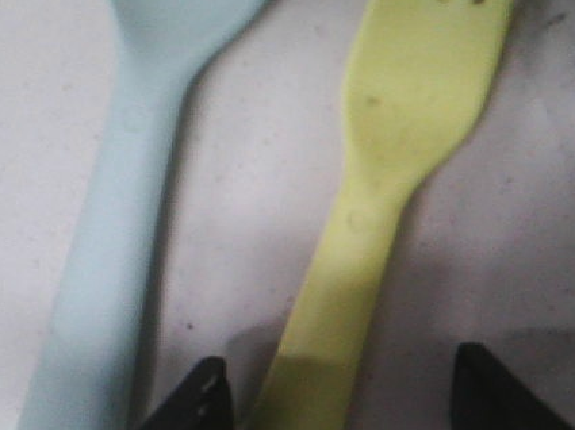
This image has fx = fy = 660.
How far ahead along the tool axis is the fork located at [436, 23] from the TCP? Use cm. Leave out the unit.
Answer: 1.6
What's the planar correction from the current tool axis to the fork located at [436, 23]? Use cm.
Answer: right: 1.3, then up: 6.3
